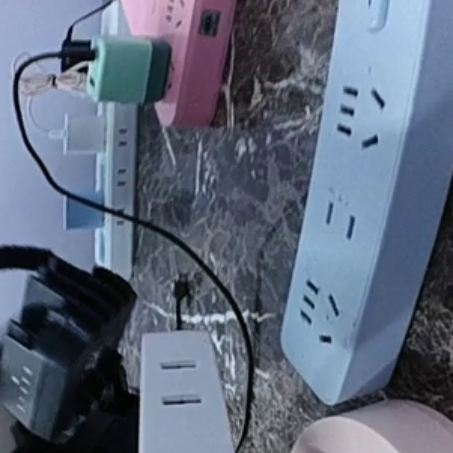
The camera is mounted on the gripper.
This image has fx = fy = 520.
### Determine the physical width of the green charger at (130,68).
Around 4.9cm, I'd say.

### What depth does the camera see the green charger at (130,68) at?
Maybe 30.5cm.

